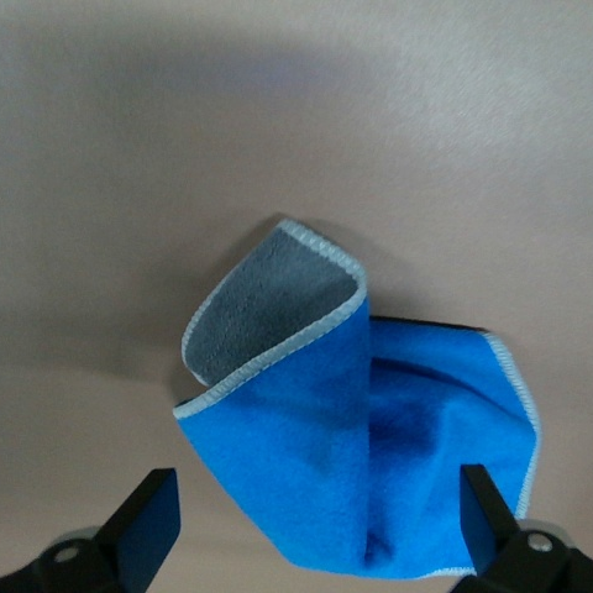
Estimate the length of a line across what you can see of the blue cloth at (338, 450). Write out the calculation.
Physical span ≈ 11.6 cm
Opposite edges: (281, 551), (411, 323)
Span in pixels = √((411 − 281)² + (551 − 323)²) = 262 px
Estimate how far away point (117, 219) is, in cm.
18.9
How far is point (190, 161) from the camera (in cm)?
18.2
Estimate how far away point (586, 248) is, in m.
0.205
